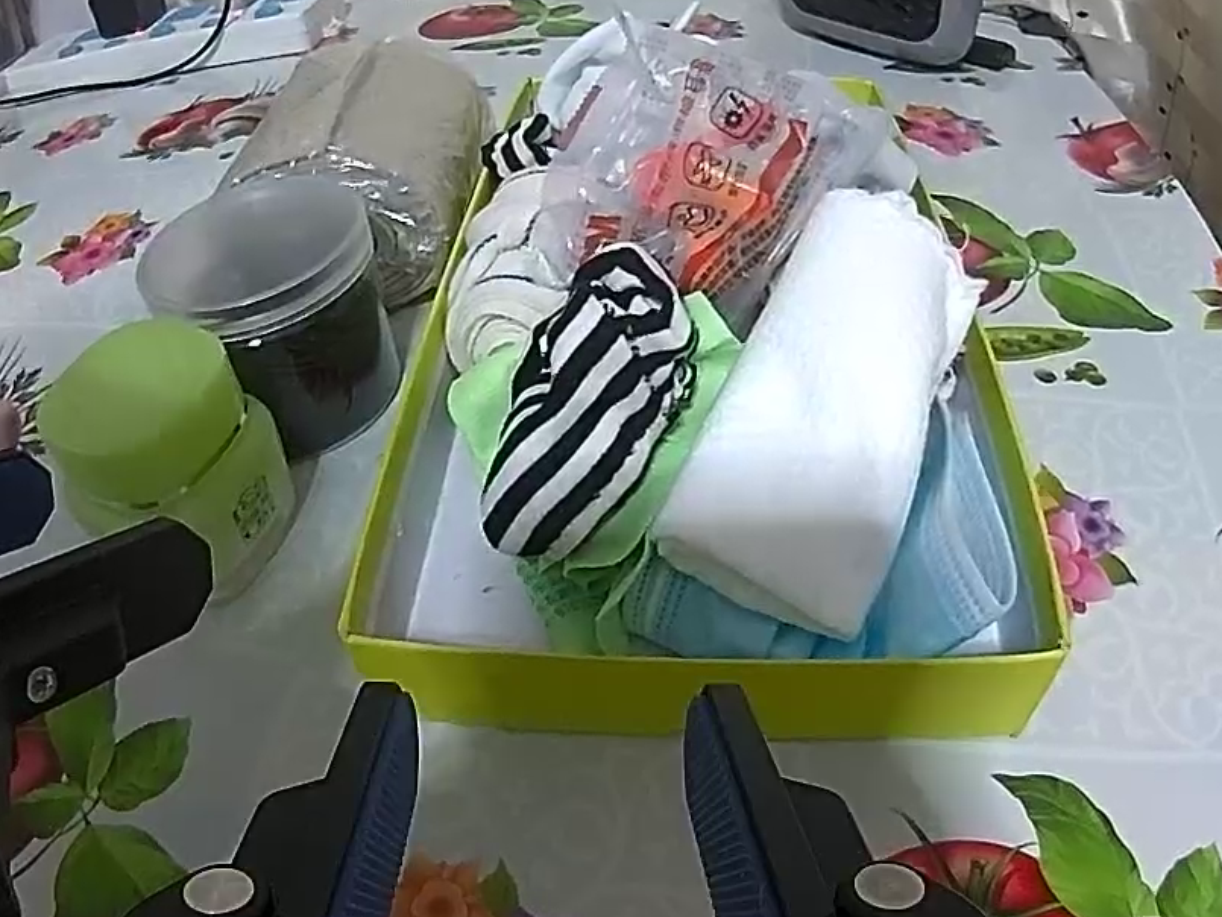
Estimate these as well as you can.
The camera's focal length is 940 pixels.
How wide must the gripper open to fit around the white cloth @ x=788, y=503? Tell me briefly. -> Roughly 4.5 cm.
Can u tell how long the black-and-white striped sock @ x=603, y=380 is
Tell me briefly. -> 7.0 cm or so.
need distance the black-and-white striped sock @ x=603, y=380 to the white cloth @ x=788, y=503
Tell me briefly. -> 4.6 cm
